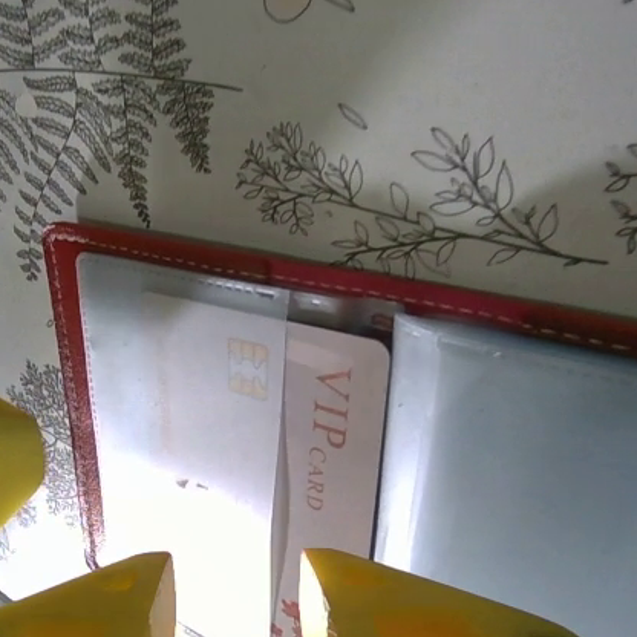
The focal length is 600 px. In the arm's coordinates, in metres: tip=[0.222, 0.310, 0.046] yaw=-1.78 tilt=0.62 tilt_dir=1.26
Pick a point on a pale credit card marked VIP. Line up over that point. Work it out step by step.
Pale credit card marked VIP: pixel (325, 427)
Spot straight below the gripper: (322, 491)
Offset right in the image ≈ 0.000 m
Offset up in the image ≈ 0.014 m
Image right, in the arm's axes = (cos(yaw), sin(yaw)) = (cos(-1.78), sin(-1.78)) = (-0.208, -0.978)
Image up, in the arm's axes = (-sin(yaw), cos(yaw)) = (0.978, -0.208)
Move = offset right · image right + offset up · image up = 0.000 · (-0.208, -0.978) + 0.014 · (0.978, -0.208) = (0.014, -0.003) m
Goal = tip + move = (0.222, 0.310) + (0.014, -0.003) = (0.236, 0.307) m
Length of the move = √(0.014² + (-0.003)²) = 0.014 m
Lined up to begin with (within 0.02 m)? 0.014 < 0.02, so yes
